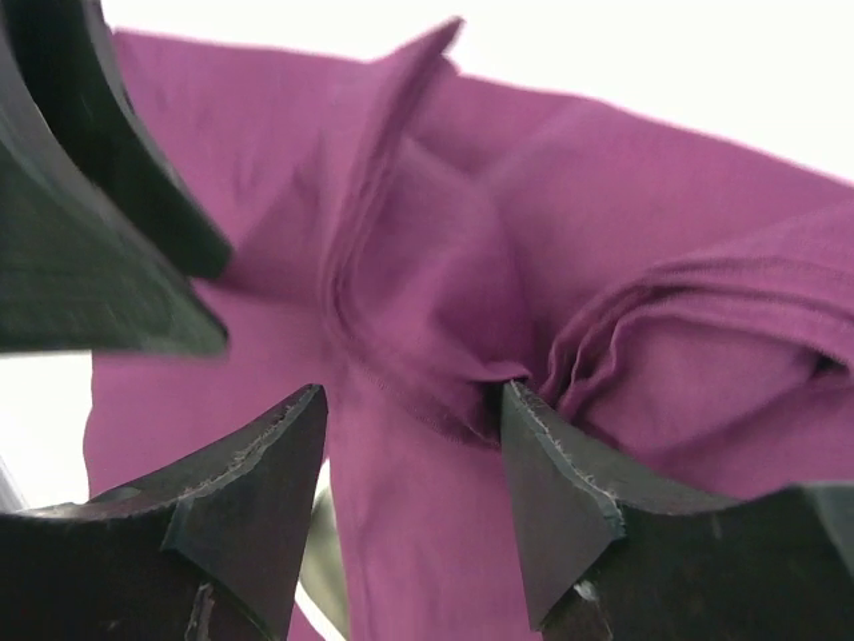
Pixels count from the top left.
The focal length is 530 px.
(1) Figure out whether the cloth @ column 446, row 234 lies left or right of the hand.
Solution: Right!
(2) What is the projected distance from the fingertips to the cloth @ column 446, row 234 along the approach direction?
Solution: The cloth @ column 446, row 234 is 6.2 centimetres ahead.
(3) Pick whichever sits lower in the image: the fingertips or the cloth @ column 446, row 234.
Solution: In the image, the fingertips appear lower than the cloth @ column 446, row 234.
